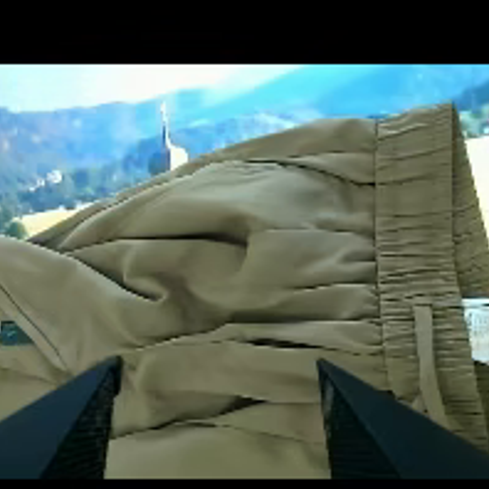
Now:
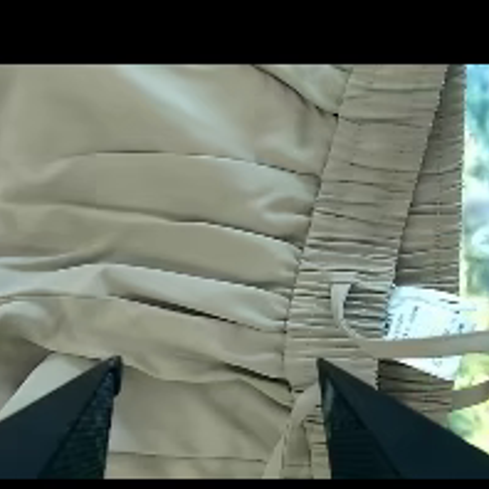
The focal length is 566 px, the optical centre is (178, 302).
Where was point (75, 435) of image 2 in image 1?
on the gripper
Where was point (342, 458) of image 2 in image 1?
on the gripper
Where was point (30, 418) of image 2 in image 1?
on the gripper
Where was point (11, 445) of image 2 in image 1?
on the gripper
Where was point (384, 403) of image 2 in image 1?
on the gripper
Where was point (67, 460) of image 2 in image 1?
on the gripper
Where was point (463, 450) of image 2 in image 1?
on the gripper
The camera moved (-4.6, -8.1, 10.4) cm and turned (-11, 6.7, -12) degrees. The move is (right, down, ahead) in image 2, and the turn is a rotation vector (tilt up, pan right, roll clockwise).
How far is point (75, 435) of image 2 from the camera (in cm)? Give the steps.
In image 1: it moves with the camera, so can't triangulate
Depth ≈ 13.2 cm
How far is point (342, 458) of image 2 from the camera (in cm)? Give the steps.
In image 1: it moves with the camera, so can't triangulate
Depth ≈ 15.4 cm
